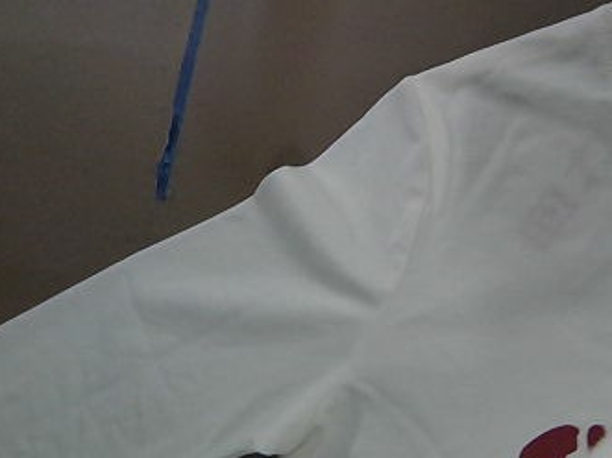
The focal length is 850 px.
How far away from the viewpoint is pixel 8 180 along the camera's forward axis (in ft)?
2.026

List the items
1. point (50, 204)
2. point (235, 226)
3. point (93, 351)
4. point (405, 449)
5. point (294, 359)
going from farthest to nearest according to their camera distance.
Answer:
point (50, 204), point (93, 351), point (235, 226), point (294, 359), point (405, 449)

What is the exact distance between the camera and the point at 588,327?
1.296ft

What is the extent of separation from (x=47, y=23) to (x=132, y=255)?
7.54 inches

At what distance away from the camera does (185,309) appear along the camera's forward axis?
1.709ft

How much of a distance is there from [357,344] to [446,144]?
116 mm

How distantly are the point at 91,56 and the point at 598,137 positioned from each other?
13.78 inches

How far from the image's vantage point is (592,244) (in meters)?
0.399

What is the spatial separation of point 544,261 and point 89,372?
29.6cm

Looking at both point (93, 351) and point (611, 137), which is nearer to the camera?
point (611, 137)

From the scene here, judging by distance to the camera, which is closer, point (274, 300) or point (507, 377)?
point (507, 377)

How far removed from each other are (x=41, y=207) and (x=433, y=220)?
28.7cm

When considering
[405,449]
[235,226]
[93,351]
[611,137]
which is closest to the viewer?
[611,137]

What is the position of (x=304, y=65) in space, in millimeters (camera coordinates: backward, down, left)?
(-500, -96, 1)

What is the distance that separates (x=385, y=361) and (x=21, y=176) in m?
0.305

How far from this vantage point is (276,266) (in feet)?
1.613

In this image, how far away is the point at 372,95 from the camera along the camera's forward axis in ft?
1.554

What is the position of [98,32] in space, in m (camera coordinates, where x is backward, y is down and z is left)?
(-0.593, -0.134, 0.139)

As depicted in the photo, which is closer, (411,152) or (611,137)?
(611,137)

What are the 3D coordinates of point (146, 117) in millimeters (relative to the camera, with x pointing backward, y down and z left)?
(-559, -72, 101)

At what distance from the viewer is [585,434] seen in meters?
0.390

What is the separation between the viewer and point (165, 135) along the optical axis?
0.548 m

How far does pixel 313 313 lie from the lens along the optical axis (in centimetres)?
47.5
